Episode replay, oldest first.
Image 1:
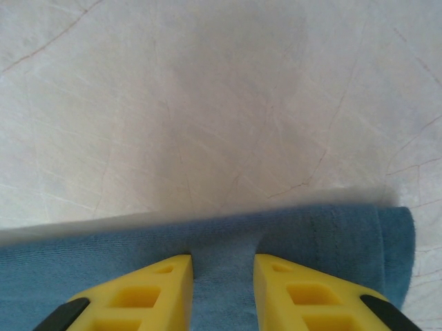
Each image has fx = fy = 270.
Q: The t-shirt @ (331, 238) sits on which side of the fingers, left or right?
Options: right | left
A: right
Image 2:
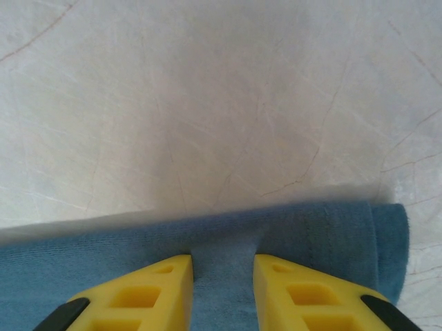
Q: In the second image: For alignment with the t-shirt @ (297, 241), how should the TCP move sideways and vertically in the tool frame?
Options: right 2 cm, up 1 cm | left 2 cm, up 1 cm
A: right 2 cm, up 1 cm
